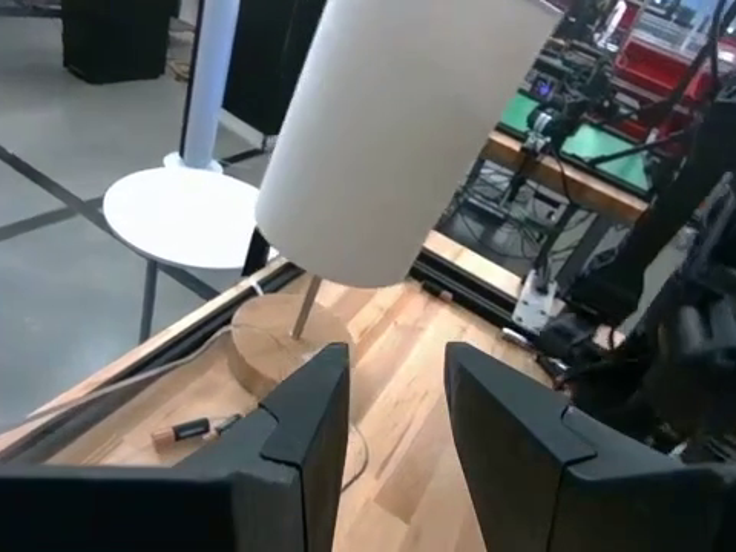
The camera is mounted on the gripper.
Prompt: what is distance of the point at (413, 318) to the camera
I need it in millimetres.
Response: Around 696 mm.

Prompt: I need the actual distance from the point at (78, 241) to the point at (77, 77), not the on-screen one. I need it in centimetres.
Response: Around 172.3 cm.

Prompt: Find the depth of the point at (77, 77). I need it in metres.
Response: Around 3.026 m.

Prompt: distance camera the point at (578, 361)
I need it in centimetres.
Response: Around 70.6 cm.

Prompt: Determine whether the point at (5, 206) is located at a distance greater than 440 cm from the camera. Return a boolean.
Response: False

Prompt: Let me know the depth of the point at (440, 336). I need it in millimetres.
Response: Around 684 mm.

